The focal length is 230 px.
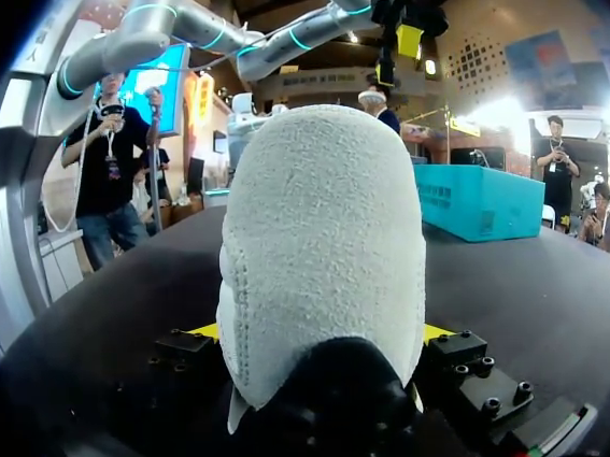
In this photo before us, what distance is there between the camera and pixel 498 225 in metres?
0.32

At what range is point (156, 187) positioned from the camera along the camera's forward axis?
1263mm

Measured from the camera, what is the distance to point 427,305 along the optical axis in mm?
173

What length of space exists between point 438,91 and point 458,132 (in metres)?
1.29

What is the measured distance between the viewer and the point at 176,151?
360.2 cm

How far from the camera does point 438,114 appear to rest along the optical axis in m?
4.86

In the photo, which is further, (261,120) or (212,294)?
(261,120)

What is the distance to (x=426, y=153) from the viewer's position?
18.188ft

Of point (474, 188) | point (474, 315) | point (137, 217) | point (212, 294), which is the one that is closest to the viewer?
point (474, 315)

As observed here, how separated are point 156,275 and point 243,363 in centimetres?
26.5

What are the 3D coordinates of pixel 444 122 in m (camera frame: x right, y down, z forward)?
(3.740, -2.987, 4.829)

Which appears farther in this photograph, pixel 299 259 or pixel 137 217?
pixel 137 217

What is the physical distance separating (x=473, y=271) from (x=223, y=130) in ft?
21.61

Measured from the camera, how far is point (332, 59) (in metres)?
5.11

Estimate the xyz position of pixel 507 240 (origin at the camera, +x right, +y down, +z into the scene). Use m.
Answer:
(0.414, 0.019, 0.328)

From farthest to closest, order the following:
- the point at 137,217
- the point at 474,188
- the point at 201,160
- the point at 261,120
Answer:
the point at 201,160 → the point at 261,120 → the point at 137,217 → the point at 474,188

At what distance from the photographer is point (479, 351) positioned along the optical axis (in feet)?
0.18

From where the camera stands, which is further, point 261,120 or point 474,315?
point 261,120

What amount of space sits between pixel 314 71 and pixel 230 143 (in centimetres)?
540.4

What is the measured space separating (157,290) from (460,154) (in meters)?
6.88

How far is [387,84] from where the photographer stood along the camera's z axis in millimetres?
264

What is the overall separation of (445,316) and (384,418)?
0.525 ft

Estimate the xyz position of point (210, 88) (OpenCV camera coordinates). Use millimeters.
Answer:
(-2224, -3216, 4159)
